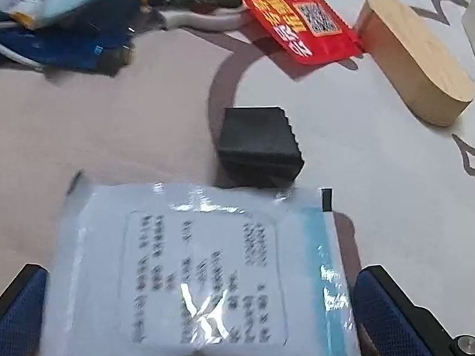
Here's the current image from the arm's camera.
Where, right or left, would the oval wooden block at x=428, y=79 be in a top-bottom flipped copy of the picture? Right.
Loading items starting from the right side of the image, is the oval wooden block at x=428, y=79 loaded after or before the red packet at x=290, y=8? Before.
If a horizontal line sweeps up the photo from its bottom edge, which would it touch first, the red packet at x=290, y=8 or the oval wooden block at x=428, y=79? The oval wooden block.
